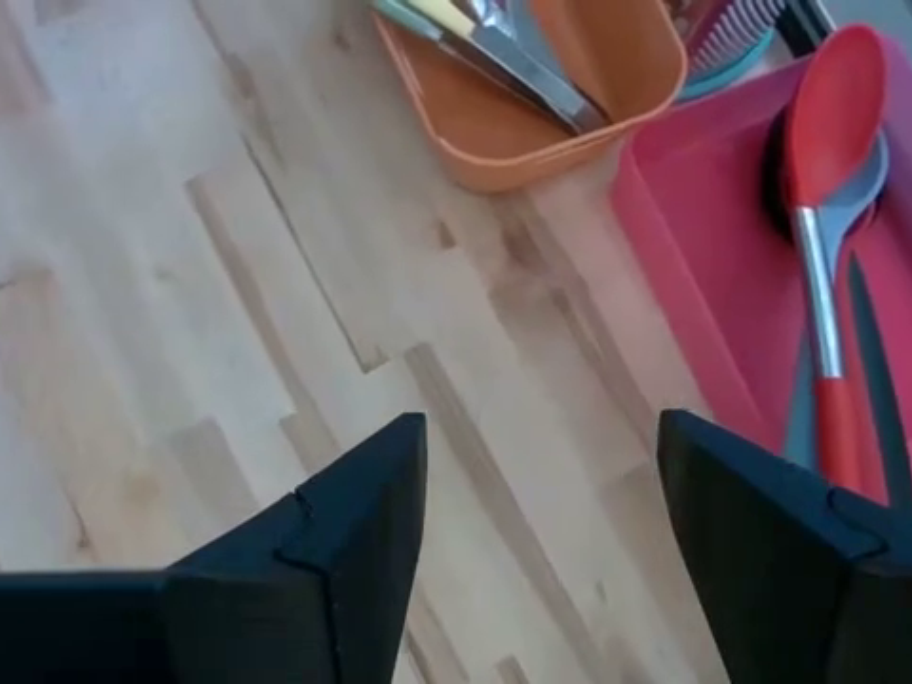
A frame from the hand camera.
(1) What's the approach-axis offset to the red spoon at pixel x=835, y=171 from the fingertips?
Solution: 0.278 metres.
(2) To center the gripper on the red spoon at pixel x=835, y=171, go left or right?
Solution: Right.
